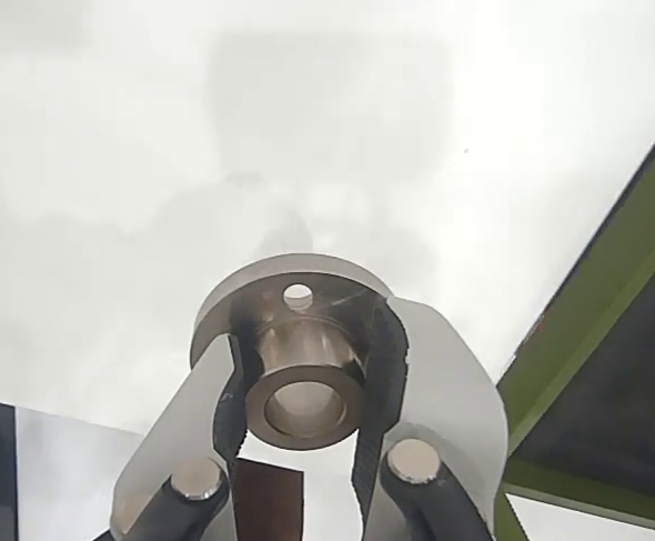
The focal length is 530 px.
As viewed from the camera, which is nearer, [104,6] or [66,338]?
[104,6]

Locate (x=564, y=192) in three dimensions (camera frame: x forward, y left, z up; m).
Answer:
(0.185, -0.079, 0.026)

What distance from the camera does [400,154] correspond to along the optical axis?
0.17 metres

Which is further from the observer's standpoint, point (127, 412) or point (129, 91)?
point (127, 412)

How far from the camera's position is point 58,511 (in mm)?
585

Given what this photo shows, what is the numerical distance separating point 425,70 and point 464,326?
91 mm

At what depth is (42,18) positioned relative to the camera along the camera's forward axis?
0.490ft

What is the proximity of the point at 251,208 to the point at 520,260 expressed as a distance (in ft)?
0.32

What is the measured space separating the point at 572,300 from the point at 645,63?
0.922 feet

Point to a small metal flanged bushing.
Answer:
(298,386)

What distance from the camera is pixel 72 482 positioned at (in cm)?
57.5

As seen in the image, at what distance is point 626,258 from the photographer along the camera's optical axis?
38.7 centimetres

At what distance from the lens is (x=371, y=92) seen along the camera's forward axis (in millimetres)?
166

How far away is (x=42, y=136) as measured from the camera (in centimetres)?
16.2

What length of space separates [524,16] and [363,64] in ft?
0.16

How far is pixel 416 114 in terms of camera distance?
170 mm

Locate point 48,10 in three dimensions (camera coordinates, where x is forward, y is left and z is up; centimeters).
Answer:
(14.9, 7.6, 7.0)
